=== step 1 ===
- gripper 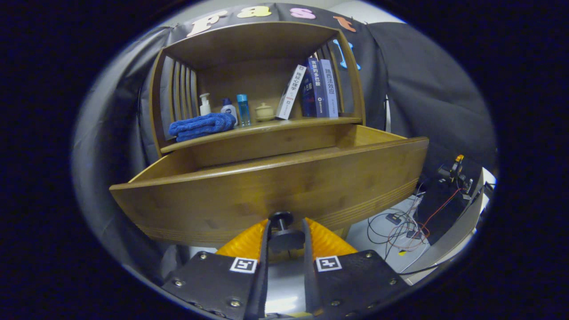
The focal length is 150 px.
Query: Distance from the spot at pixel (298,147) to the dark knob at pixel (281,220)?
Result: around 12.9 inches
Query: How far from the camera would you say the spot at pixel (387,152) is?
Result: around 5.7 inches
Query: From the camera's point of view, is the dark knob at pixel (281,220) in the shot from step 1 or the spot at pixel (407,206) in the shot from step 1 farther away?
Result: the spot at pixel (407,206) in the shot from step 1
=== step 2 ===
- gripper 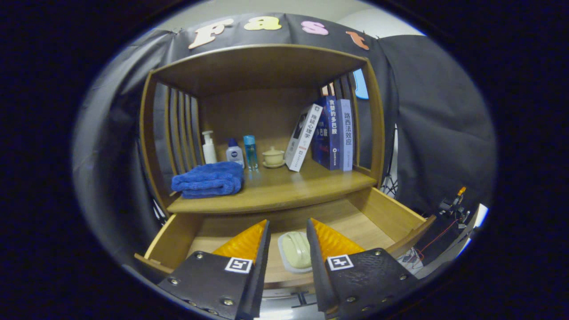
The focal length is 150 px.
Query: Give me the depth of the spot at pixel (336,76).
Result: around 15.6 inches
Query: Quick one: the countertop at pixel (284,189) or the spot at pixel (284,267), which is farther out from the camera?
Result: the countertop at pixel (284,189)
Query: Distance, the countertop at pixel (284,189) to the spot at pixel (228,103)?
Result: around 18.4 inches
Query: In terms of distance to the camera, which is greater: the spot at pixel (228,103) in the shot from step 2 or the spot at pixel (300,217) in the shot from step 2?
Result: the spot at pixel (228,103) in the shot from step 2
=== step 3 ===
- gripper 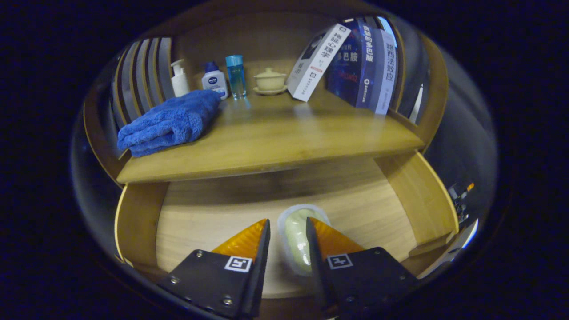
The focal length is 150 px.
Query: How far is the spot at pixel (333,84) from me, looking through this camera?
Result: around 12.0 inches
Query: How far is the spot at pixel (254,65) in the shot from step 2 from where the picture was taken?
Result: around 11.6 inches
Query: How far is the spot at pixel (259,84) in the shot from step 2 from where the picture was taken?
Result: around 18.1 inches
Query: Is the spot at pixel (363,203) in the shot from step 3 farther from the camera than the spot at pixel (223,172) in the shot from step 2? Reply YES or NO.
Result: NO
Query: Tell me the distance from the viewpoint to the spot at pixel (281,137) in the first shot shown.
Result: around 16.4 inches
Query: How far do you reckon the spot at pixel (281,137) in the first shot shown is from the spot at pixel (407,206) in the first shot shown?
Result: around 46.0 inches
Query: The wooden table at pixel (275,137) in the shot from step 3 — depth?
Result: around 6.5 inches
